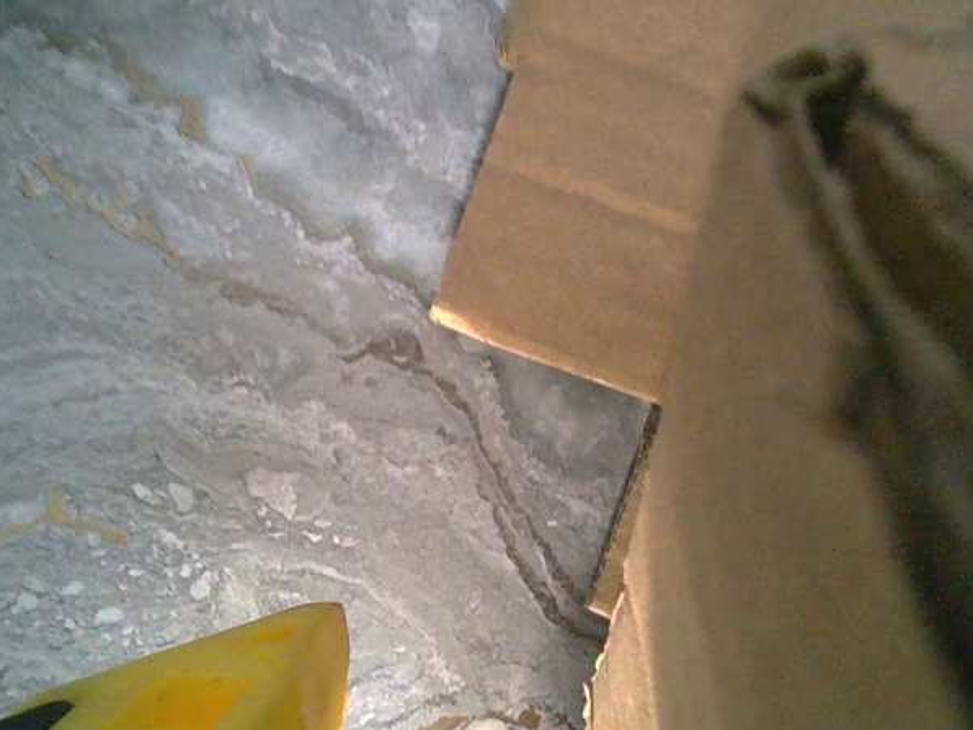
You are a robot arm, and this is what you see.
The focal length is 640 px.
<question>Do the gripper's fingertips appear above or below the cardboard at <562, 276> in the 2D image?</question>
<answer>below</answer>
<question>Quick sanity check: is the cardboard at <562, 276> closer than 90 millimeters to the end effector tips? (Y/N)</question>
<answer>Y</answer>
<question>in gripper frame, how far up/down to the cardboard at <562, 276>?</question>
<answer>38 millimeters up</answer>
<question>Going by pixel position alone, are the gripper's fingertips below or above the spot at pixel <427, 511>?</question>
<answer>below</answer>
